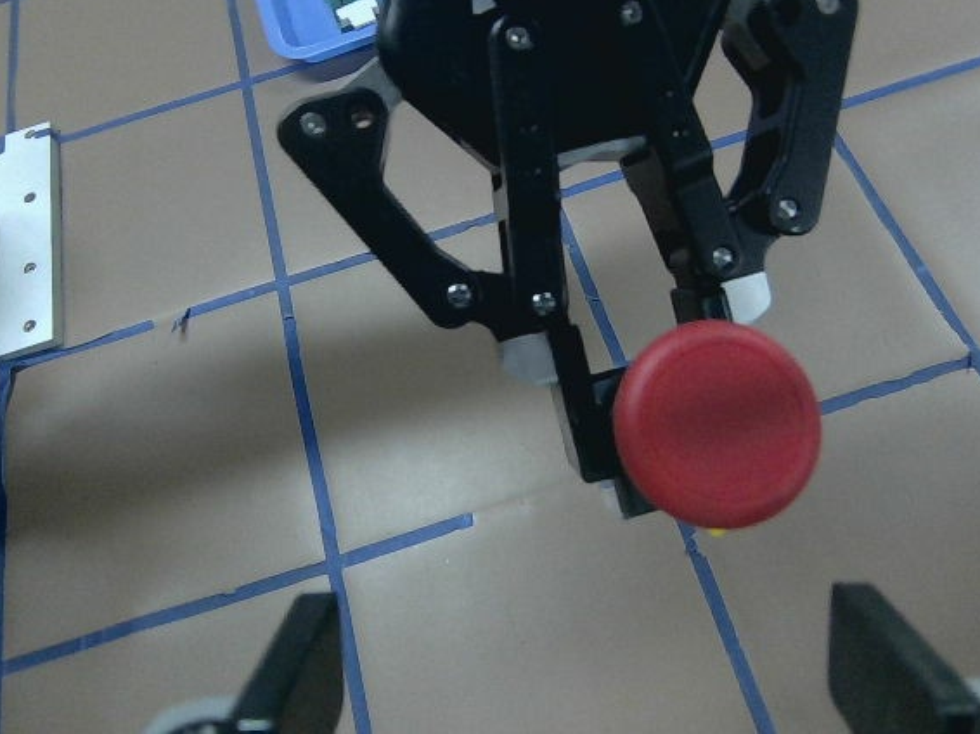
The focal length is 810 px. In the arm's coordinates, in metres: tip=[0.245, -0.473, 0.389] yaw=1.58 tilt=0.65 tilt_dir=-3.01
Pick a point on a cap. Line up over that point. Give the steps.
Cap: at (719, 426)
Where the gripper would land: (610, 730)
Gap right in the image ≈ 0.029 m
Gap up in the image ≈ 0.029 m
Image right, in the arm's axes = (cos(yaw), sin(yaw)) = (cos(1.58), sin(1.58)) = (-0.009, 1.000)
Image up, in the arm's axes = (-sin(yaw), cos(yaw)) = (-1.000, -0.009)
Move = gap right * image right + gap up * image up = 0.029 * (-0.009, 1.000) + 0.029 * (-1.000, -0.009) = (-0.029, 0.029) m
New position = tip + move = (0.245, -0.473) + (-0.029, 0.029) = (0.216, -0.444) m
Length of the move = sqrt((-0.029)^2 + 0.029^2) = 0.041 m
Already lined up (within 0.02 m)? 0.041 >= 0.02, so no
